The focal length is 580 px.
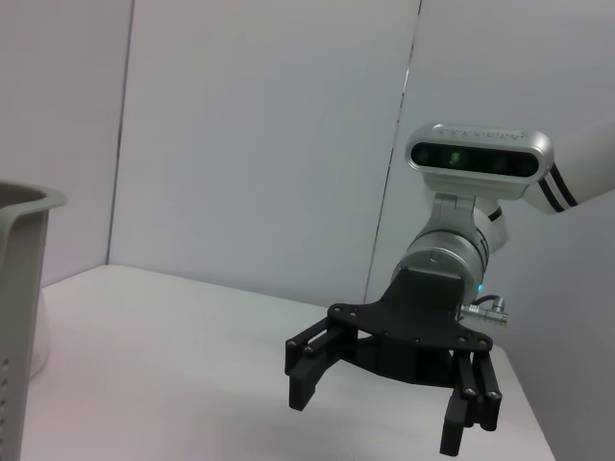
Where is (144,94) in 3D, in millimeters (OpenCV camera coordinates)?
(-224, -200, 839)

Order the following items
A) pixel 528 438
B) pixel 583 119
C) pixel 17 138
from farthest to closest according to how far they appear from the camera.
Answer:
1. pixel 583 119
2. pixel 17 138
3. pixel 528 438

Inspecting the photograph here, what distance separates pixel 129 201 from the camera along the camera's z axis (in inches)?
34.13

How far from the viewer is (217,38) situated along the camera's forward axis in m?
0.818

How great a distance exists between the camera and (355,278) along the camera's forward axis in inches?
33.77

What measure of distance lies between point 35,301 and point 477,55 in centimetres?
67.6

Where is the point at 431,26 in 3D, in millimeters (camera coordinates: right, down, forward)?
(174, -279, 787)

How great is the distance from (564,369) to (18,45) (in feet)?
2.633

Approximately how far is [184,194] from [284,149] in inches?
6.42

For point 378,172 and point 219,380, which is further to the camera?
point 378,172

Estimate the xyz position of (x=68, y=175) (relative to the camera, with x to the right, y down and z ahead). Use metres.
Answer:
(-0.295, -0.076, 0.747)

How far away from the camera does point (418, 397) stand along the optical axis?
0.595 m

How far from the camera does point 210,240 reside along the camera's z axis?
0.867 m

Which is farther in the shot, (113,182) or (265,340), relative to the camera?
(113,182)

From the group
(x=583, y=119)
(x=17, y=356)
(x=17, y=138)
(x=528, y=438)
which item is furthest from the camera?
(x=583, y=119)

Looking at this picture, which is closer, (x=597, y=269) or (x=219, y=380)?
(x=219, y=380)

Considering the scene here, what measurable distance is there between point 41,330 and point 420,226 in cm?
51.7

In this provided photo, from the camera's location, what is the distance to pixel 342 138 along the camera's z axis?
0.826 meters

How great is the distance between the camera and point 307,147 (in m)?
0.832

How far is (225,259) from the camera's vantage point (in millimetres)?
870

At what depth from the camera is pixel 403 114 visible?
31.85 inches

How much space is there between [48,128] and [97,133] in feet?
0.353

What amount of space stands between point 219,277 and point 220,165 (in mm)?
166
